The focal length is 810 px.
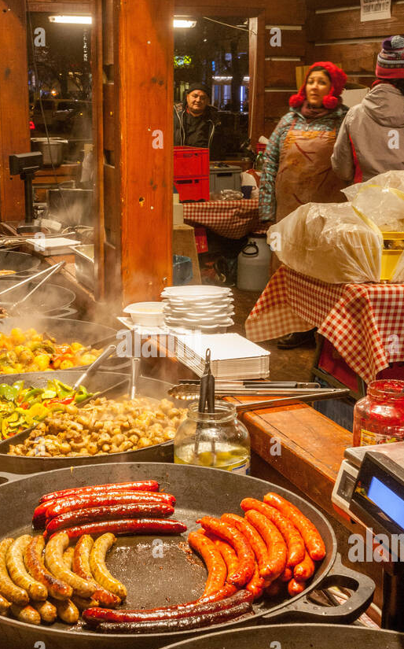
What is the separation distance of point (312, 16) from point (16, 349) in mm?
8412

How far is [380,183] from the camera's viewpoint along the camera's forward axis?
4.25 metres

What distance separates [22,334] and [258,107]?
26.0 feet

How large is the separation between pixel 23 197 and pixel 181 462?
200 inches

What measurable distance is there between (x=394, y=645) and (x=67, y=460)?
3.21 ft

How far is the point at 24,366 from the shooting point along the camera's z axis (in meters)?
3.10

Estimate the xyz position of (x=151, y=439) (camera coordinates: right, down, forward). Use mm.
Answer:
(-143, 323, 2270)

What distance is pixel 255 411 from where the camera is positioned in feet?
8.63

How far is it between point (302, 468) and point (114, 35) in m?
2.15

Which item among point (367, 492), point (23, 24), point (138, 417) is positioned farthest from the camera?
point (23, 24)

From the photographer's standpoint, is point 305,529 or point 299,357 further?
point 299,357

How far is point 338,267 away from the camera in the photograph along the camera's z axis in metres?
3.98

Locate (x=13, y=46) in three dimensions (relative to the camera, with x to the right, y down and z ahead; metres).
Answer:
(-1.50, -2.21, 6.58)

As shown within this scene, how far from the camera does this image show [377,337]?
12.4 feet

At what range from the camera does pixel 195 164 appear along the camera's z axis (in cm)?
953

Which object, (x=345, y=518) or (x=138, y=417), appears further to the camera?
(x=138, y=417)

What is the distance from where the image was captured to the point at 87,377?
2795 mm

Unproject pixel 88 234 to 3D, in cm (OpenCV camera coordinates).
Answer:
(-60, -47, 429)

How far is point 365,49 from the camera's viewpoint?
9.33 m

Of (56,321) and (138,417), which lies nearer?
(138,417)

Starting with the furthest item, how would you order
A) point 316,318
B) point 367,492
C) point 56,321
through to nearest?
point 316,318 → point 56,321 → point 367,492

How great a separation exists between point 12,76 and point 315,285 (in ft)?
11.7

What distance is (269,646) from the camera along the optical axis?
1.40 m
